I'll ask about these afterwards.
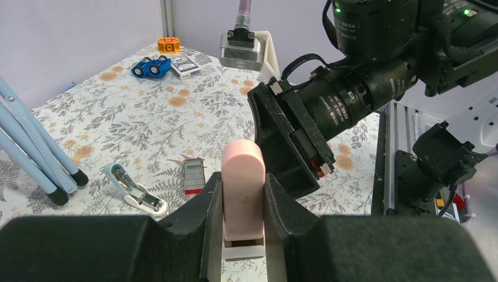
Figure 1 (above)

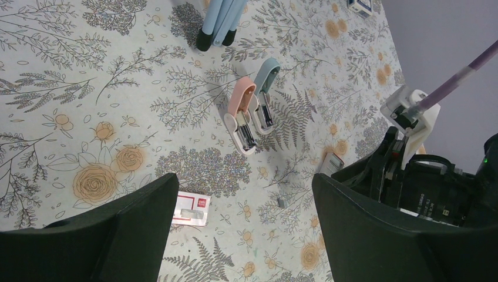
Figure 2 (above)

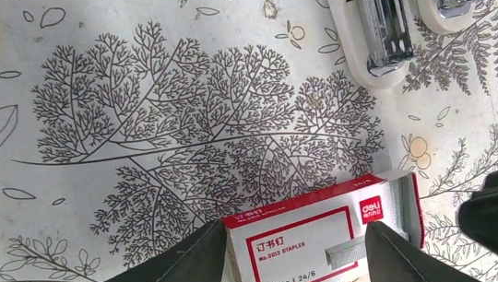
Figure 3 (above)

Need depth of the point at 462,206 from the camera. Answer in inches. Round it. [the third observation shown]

5

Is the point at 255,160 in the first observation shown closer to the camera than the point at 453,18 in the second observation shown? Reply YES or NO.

YES.

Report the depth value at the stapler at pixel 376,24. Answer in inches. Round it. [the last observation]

6

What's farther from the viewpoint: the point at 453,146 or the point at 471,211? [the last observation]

point at 453,146

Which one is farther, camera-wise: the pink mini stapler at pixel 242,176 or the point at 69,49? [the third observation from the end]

point at 69,49

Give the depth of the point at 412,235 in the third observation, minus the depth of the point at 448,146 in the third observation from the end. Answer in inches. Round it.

-9

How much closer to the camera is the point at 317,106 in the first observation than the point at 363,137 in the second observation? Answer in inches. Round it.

12

